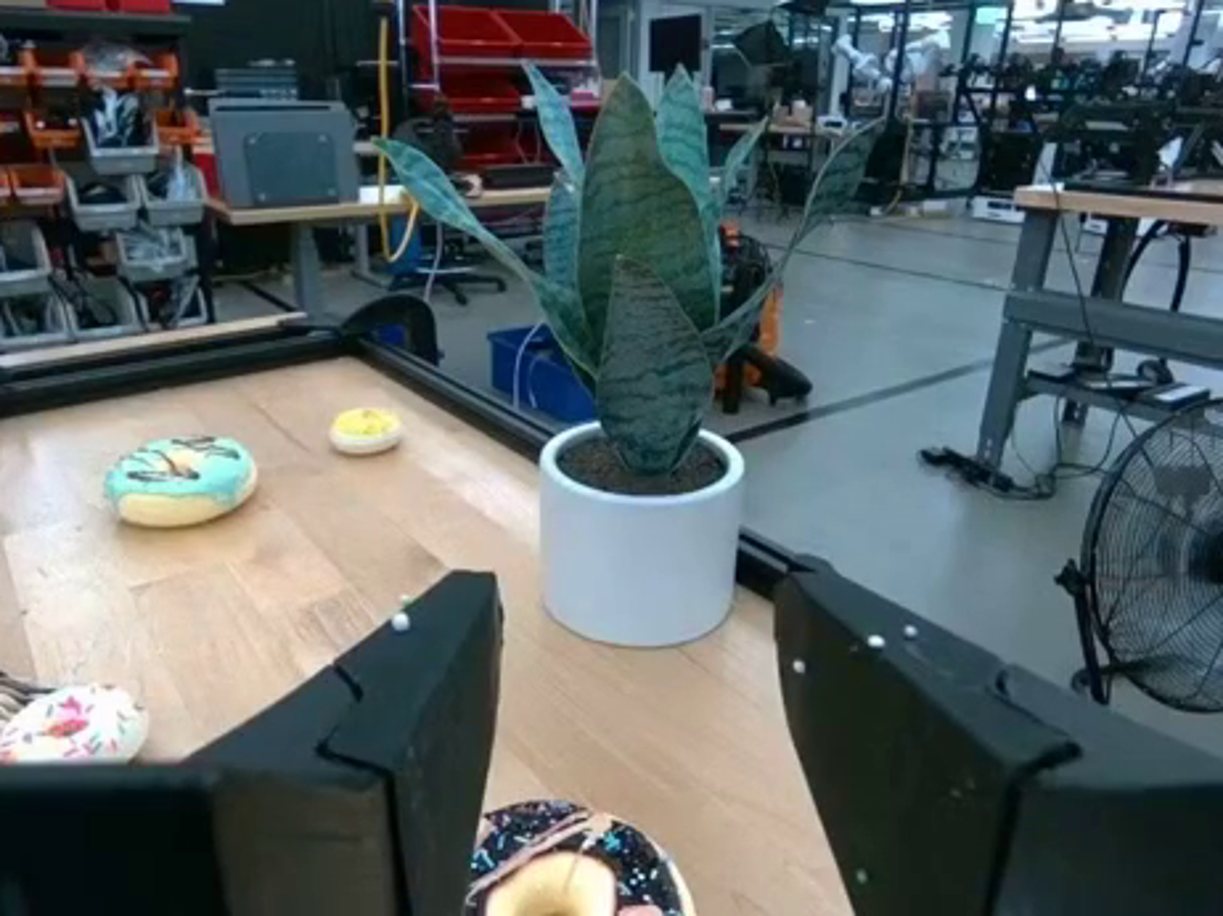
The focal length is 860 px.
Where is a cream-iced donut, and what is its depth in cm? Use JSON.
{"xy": [83, 726], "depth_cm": 30.1}
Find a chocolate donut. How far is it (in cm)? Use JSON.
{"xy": [565, 861], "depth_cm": 24.3}
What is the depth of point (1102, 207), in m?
2.103
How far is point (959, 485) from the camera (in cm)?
246.2
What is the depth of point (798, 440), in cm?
278.3
